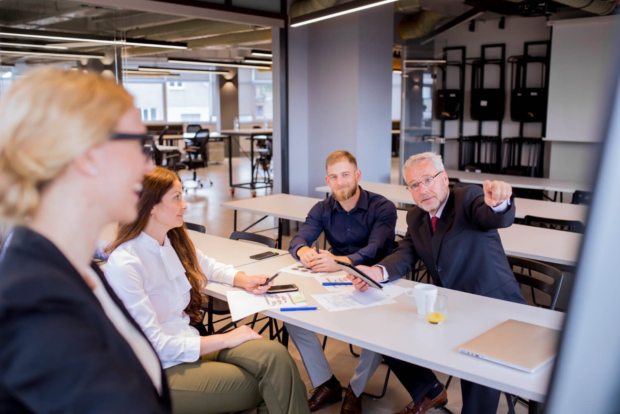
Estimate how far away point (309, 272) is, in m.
2.953
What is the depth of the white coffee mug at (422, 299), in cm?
221.3
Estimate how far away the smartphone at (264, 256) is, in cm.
329.9
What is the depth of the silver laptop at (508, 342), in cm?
184.1
